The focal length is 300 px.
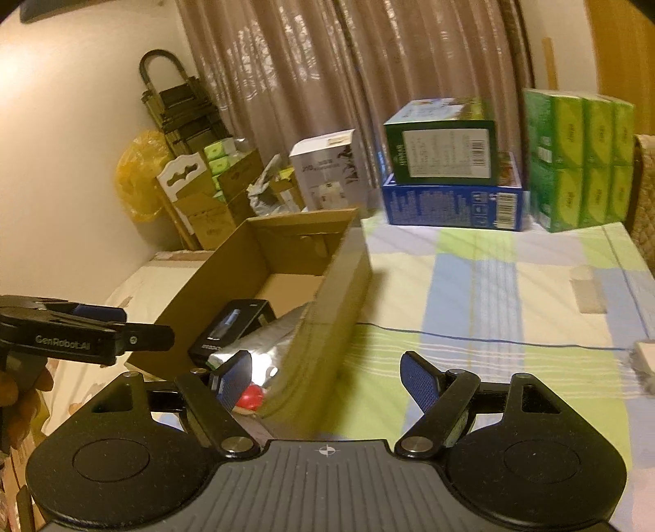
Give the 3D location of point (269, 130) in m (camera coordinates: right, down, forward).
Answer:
(-0.352, -0.938, 1.692)

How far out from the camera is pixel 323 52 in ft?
4.138

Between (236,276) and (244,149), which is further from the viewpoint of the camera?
(244,149)

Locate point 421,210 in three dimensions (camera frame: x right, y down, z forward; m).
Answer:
(0.187, -0.142, 0.574)

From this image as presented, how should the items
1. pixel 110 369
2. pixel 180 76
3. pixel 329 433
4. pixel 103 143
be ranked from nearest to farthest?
pixel 329 433, pixel 110 369, pixel 103 143, pixel 180 76

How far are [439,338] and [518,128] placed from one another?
1.288 metres

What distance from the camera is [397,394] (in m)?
0.342

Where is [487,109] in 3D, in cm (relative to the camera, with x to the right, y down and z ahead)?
(30.7, -33.1, 45.5)

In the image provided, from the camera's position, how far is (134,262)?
4.938ft

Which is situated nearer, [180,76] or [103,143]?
[103,143]

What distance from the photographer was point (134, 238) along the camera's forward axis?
1483 millimetres

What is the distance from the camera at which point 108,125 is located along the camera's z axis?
3.911 ft

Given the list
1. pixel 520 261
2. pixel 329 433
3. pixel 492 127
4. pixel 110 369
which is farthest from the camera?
pixel 110 369

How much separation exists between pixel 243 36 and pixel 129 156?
94.7 cm

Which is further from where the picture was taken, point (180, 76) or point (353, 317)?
point (180, 76)

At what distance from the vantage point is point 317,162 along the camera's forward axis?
0.603 meters

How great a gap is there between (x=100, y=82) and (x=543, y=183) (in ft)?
6.560

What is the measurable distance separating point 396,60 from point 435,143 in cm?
109.0

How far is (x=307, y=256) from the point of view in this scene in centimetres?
53.5

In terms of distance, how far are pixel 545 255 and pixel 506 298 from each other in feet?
0.459

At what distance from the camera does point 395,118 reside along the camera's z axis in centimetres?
51.7

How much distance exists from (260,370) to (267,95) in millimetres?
1740

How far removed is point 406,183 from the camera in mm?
552
